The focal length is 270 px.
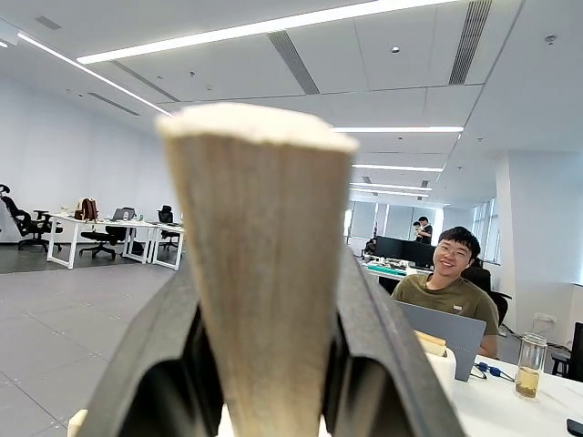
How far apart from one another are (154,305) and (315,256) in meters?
0.038

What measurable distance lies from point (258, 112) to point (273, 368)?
5.4cm

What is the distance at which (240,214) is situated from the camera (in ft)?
0.159

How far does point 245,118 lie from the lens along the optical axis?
49 millimetres

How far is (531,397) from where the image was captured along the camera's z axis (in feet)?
2.704

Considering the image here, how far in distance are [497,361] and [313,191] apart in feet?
4.617

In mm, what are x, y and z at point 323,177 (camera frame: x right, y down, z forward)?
(6, -9, 47)

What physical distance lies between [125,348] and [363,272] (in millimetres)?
54

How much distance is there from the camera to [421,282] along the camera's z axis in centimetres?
126.2

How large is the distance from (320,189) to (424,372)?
3.8 cm

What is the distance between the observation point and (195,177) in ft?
0.149

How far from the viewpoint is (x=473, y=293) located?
1167mm

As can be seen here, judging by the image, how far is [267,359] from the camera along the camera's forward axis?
61 millimetres

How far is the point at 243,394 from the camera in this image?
0.066m

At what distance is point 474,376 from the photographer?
92.4cm

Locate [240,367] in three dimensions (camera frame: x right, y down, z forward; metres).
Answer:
(-0.011, 0.031, 0.062)

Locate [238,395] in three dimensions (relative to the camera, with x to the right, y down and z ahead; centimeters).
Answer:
(-1.2, 4.0, 6.6)
